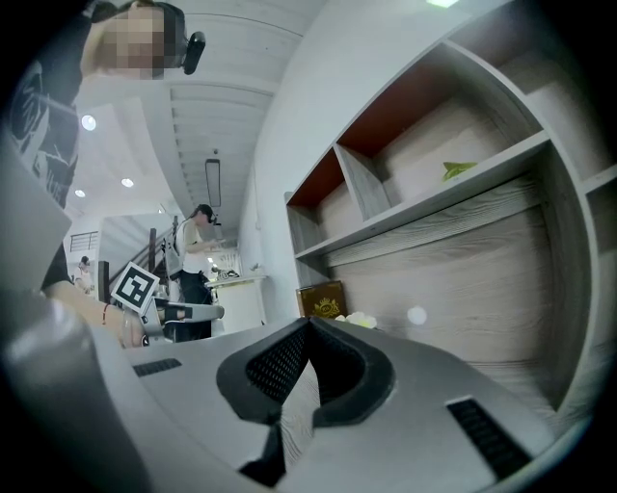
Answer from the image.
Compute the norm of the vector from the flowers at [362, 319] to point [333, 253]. I'd say 25.0 cm.
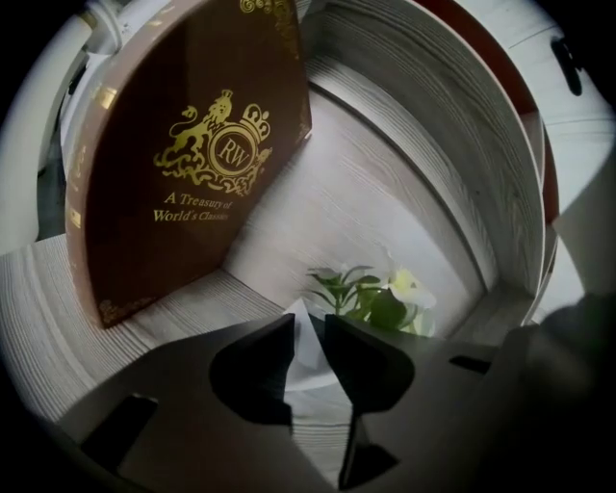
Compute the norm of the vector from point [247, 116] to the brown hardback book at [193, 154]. I'd say 4.0 cm.
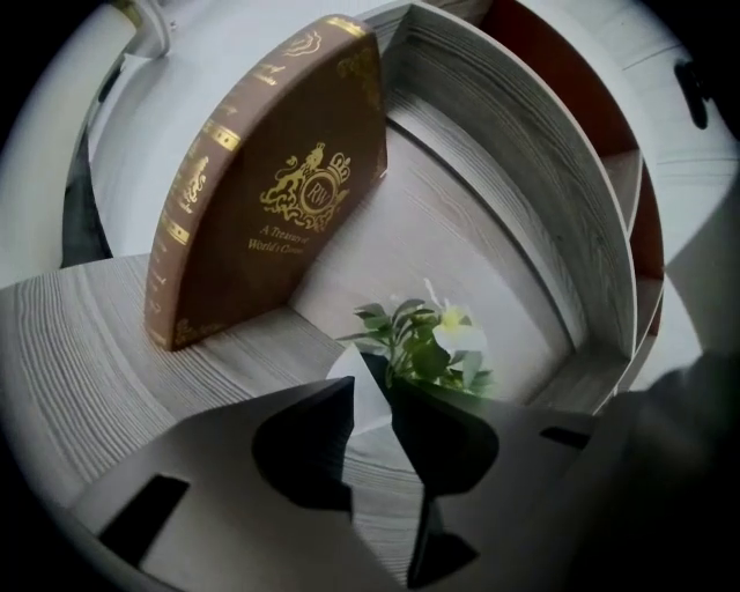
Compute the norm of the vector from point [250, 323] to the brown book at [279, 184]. I'd say 14.1 cm.
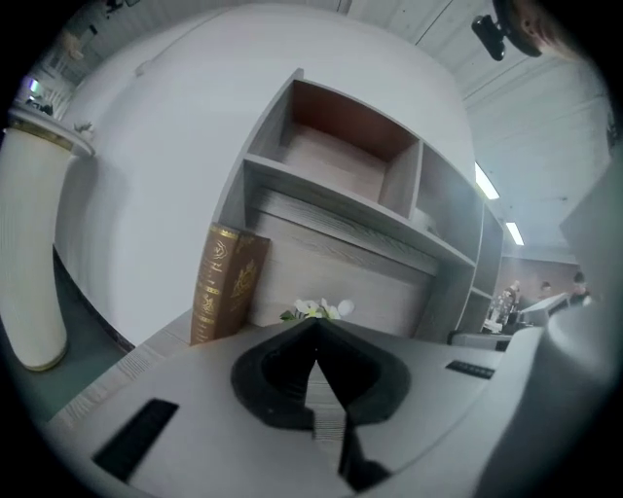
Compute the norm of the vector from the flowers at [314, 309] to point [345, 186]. I'd say 30.2 cm.
